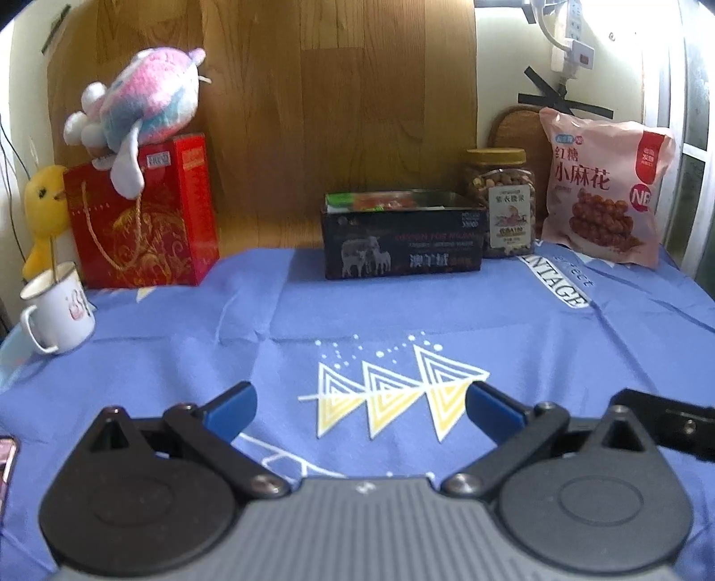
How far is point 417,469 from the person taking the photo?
0.186m

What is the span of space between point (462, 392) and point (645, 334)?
23.2 centimetres

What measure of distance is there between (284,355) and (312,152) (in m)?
0.316

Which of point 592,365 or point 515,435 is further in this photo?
point 592,365

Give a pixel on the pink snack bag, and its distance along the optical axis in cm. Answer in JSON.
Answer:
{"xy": [606, 188], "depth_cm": 37.1}

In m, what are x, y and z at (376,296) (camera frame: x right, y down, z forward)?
(0.013, -0.011, 0.362)

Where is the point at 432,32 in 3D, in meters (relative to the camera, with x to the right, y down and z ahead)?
(0.098, -0.394, 0.350)

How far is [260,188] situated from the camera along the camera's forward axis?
0.466 metres

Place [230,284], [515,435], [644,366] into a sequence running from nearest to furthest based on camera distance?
[515,435] → [644,366] → [230,284]

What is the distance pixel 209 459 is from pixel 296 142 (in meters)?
0.461

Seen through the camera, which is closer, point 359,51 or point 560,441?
point 560,441

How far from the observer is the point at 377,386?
0.248 meters

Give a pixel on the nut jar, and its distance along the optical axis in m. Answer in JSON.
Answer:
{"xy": [502, 205], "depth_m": 0.408}

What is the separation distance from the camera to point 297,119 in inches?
16.28

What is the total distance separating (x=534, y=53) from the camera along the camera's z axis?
0.368 m

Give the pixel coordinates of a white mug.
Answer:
[60,313]

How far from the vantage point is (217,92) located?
372 millimetres

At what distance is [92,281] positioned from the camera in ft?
1.217

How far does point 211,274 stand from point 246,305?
126 millimetres

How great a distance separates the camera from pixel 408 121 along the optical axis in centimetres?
43.2

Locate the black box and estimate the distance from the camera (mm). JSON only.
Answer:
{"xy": [402, 236], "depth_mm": 380}

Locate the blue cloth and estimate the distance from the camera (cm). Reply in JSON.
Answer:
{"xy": [179, 340], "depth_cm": 28.5}

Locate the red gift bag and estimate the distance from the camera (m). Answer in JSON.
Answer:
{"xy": [143, 214], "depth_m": 0.339}
